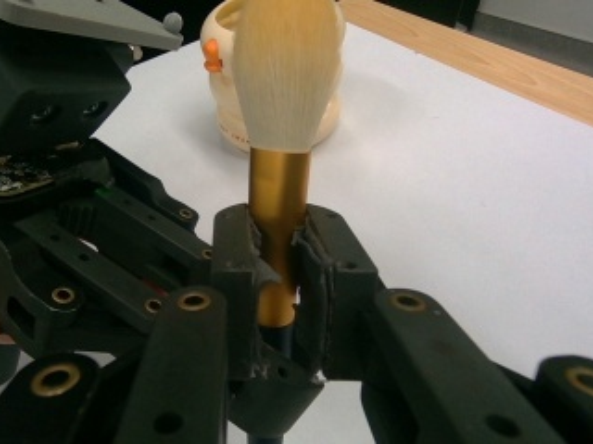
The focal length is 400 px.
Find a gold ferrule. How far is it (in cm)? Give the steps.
Pixel: (278, 169)
Endpoints: (273, 326), (280, 153)
Size in pixels = √((280 - 273)² + (326 - 153)²) = 173 px
Actual size ≈ 3.8 cm
Depth = focal length × actual size / size in pixels = 400 × 3.8 / 173 = 8.8 cm
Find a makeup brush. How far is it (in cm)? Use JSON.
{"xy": [286, 37], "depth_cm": 7.8}
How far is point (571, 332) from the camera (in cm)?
20.4
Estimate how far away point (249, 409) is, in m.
0.103
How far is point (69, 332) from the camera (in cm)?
9.6
